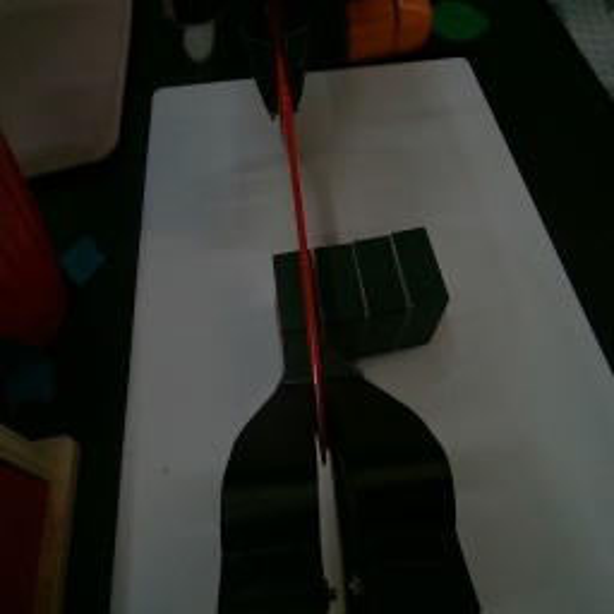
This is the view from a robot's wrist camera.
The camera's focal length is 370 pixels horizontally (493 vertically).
For my depth test, please say which of point (574,291) and point (483,516) is the farther object.
[A] point (574,291)
[B] point (483,516)
[A] point (574,291)
So how far away from us is the dark green sushi roll @ (363,293) in this picture?
[A] 49.9cm
[B] 17.6cm
[C] 29.6cm
[D] 10.4cm
[B] 17.6cm
Estimate the camera's range to point (456,269).
[A] 23.1cm
[B] 32.6cm
[C] 45.9cm
[A] 23.1cm
Distance of point (8,370) from the lens?
[A] 20.3cm
[B] 9.4cm
[C] 13.8cm
[A] 20.3cm
Point (200,531) and point (205,123): which of them is farther from the lens?
[A] point (200,531)
[B] point (205,123)
[B] point (205,123)
Determine the distance from point (574,291) to the dark green sushi roll @ (363,293).
[A] 8.4cm
[B] 14.4cm
[B] 14.4cm
Checking: how far is point (293,298) from my camera right now?
[A] 3.9cm
[B] 6.4cm
[C] 17.0cm
[D] 10.4cm
[C] 17.0cm
